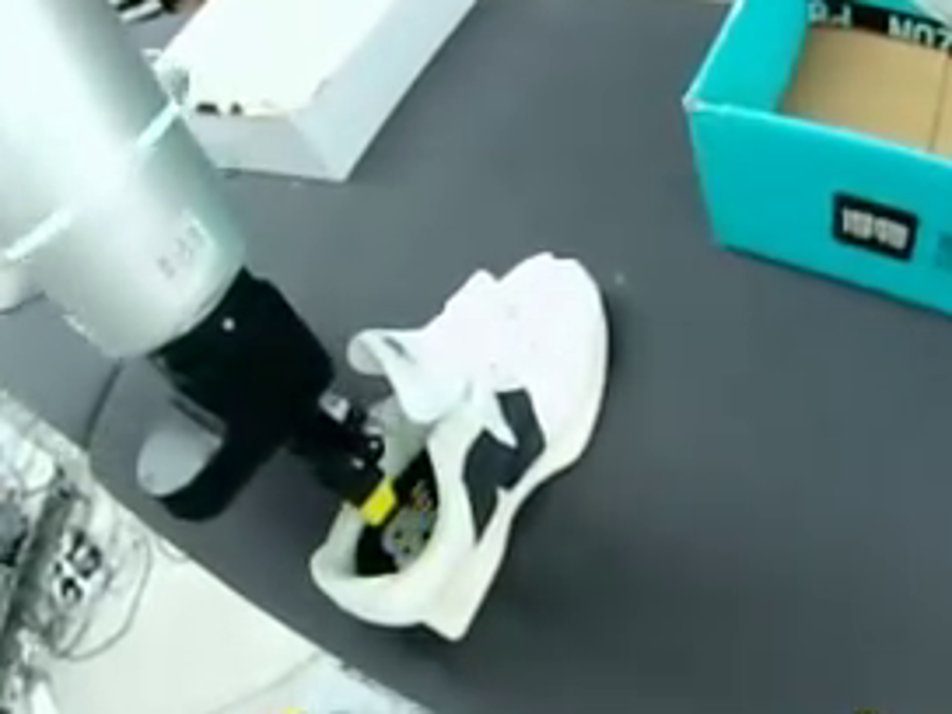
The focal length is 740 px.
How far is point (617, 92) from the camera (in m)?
0.63
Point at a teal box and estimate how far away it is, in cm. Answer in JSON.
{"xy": [925, 229], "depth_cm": 41.4}
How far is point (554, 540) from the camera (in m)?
0.52
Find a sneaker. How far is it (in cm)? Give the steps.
Location: (498, 386)
Edges: (430, 628), (493, 276)
Span in pixels = √((493 − 430)² + (628 − 276)²) = 358 px
Real span ≈ 24.4 cm
Depth = focal length × real span ÷ span in pixels = 740 × 24.4 ÷ 358 = 50.4 cm
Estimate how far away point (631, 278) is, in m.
0.56
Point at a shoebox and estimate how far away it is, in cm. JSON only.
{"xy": [313, 43], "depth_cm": 64.4}
